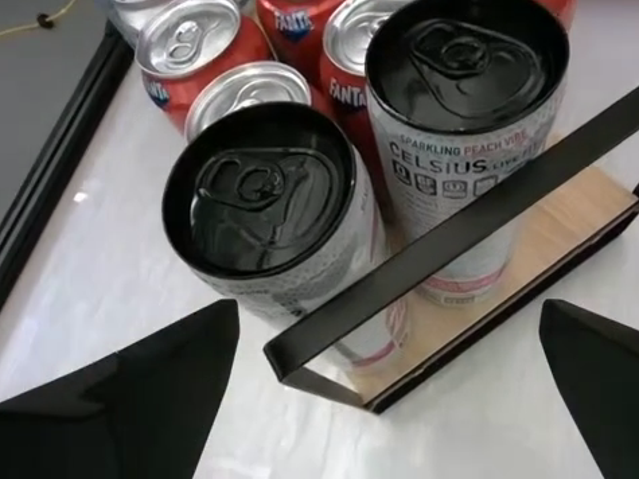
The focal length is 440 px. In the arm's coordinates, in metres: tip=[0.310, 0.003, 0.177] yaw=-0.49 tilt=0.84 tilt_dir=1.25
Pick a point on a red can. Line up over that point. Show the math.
Red can: at (199, 41)
Going straight down, the gripper lands at: (419, 404)
Gap right in the picture ≈ -0.081 m
Gap up in the picture ≈ 0.141 m
Picture right, in the arm's axes = (cos(yaw), sin(yaw)) = (cos(-0.49), sin(-0.49)) = (0.882, -0.471)
Picture up, in the arm's axes = (-sin(yaw), cos(yaw)) = (0.471, 0.882)
Move = gap right × picture right + gap up × picture up = -0.081 × (0.882, -0.471) + 0.141 × (0.471, 0.882) = (-0.005, 0.163) m
Target = tip + move = (0.310, 0.003) + (-0.005, 0.163) = (0.305, 0.166) m
Distance to move = √((-0.005)² + 0.163²) = 0.163 m
Lined up before moving (within 0.02 m)? 0.163 ≥ 0.02, so no
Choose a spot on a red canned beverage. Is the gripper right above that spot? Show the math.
Red canned beverage: at (258, 82)
Going straight down, the gripper lands at: (419, 404)
Gap right in the picture ≈ -0.048 m
Gap up in the picture ≈ 0.107 m
Picture right, in the arm's axes = (cos(yaw), sin(yaw)) = (cos(-0.49), sin(-0.49)) = (0.882, -0.471)
Picture up, in the arm's axes = (-sin(yaw), cos(yaw)) = (0.471, 0.882)
Move = gap right × picture right + gap up × picture up = -0.048 × (0.882, -0.471) + 0.107 × (0.471, 0.882) = (0.008, 0.117) m
Target = tip + move = (0.310, 0.003) + (0.008, 0.117) = (0.318, 0.120) m
Distance to move = √(0.008² + 0.117²) = 0.117 m
Lined up (within 0.02 m)? 0.117 ≥ 0.02, so no
